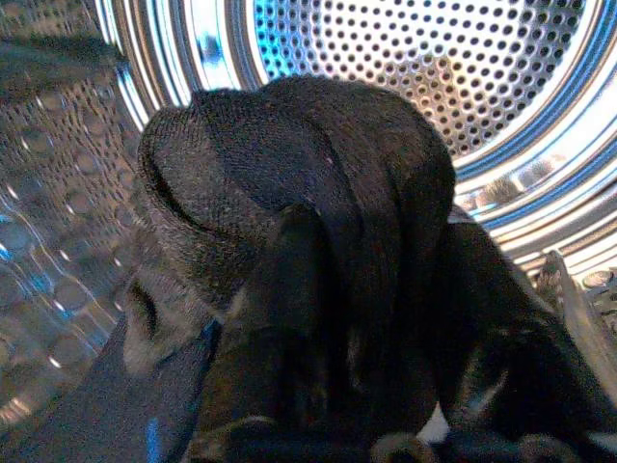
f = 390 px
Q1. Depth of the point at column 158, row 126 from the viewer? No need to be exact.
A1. ~10 centimetres

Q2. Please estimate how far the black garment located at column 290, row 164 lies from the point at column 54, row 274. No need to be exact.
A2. ~38 centimetres

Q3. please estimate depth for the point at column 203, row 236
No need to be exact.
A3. ~10 centimetres

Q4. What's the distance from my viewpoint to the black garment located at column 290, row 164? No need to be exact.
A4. ~8 centimetres

